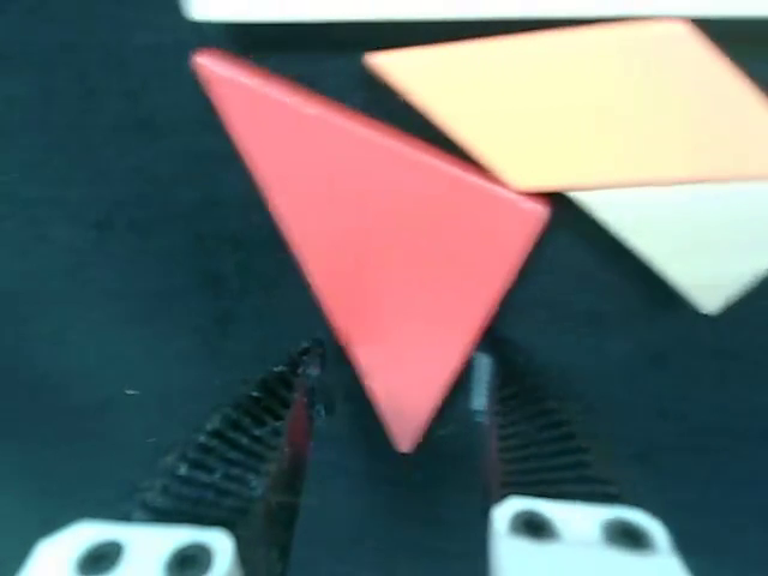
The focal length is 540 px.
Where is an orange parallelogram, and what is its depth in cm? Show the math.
Pixel: (589, 102)
Opposite edges: (562, 28), (572, 188)
Span in pixels = sqrt((572 - 562)**2 + (188 - 28)**2) = 160 px
Physical span ~ 2.7 cm
Depth = focal length * physical span / span in pixels = 540 * 2.7 / 160 = 9.1 cm
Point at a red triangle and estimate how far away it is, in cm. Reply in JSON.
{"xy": [384, 264], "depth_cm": 11.3}
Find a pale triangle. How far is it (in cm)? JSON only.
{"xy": [685, 239], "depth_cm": 10.1}
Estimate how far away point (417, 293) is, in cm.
11.5
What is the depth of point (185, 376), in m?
0.147
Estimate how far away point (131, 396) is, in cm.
15.4
